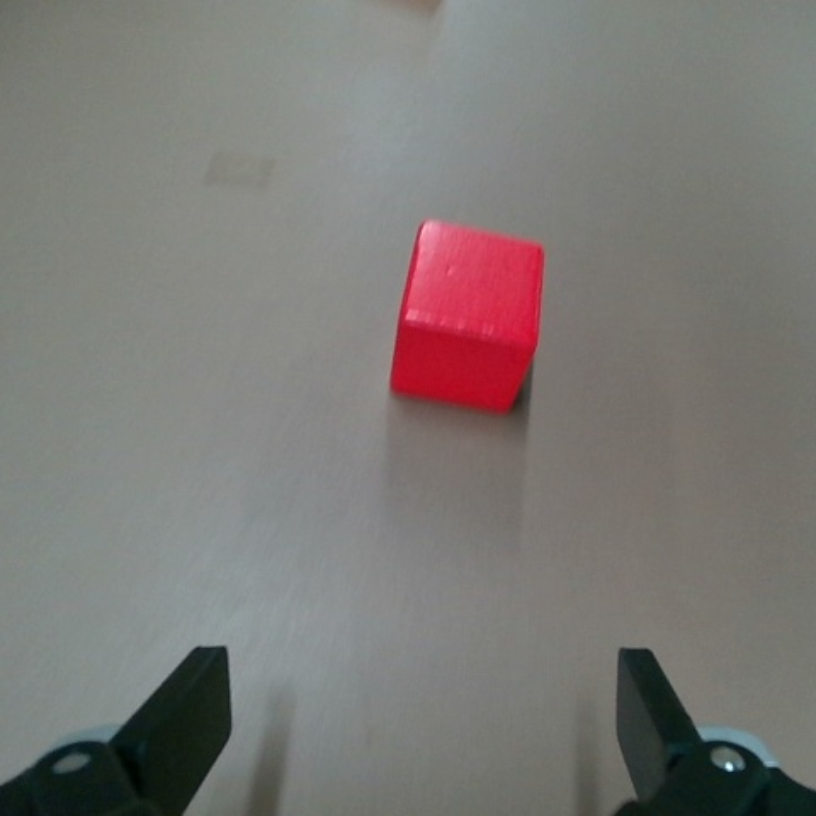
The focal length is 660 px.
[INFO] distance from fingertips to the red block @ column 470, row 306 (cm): 12.0
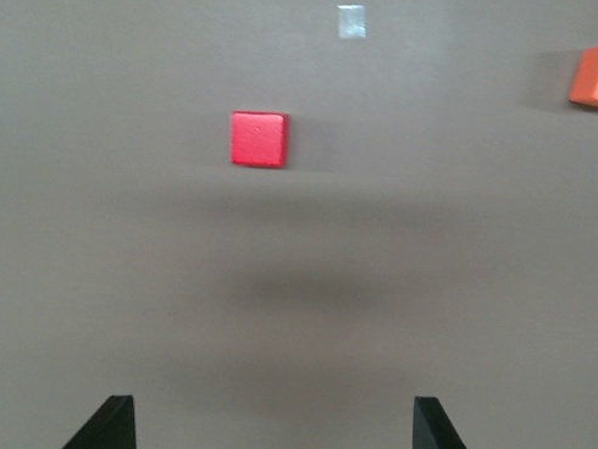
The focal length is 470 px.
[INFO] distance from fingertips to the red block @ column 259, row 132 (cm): 31.4
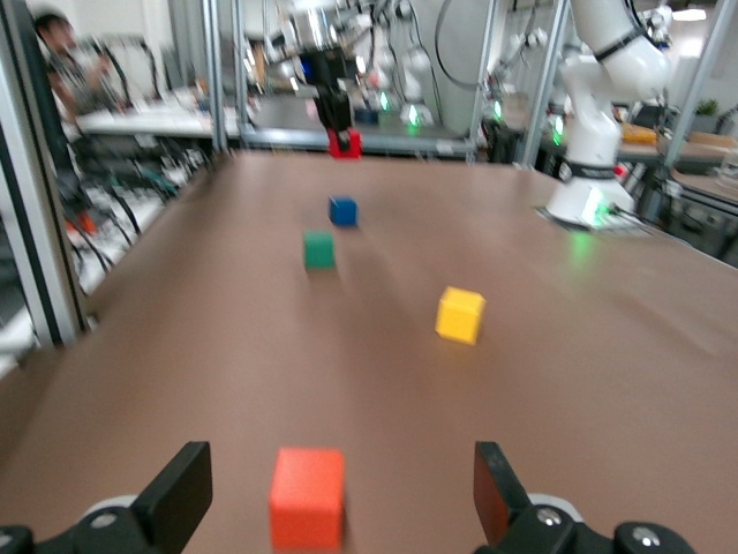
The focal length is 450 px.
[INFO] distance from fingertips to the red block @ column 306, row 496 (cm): 17.2
